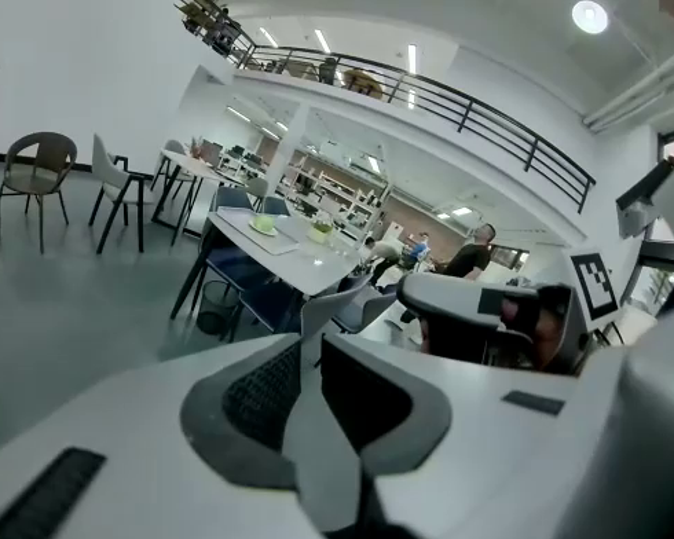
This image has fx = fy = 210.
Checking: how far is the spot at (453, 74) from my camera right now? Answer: about 2357 millimeters
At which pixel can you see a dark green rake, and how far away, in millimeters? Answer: There isn't a dark green rake in this view.
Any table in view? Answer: yes
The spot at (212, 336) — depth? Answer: about 1125 millimeters
